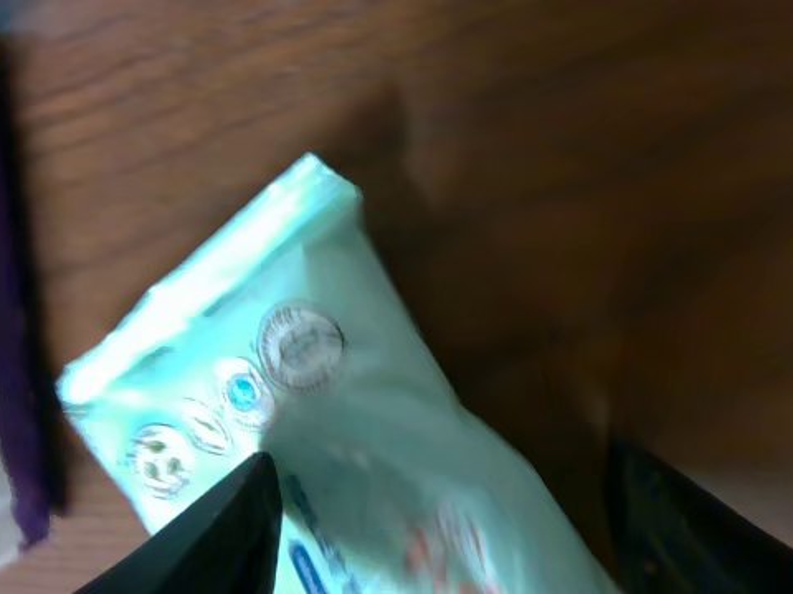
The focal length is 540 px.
**Question:** In the end effector frame, what up/down move lines me up with the packet at (x=265, y=357)? (in cm) A rough figure will do. Don't use digits.
**Answer:** two centimetres up

**Question:** Is the target, the packet at (x=265, y=357), left or right of where the fingers are?
**Answer:** left

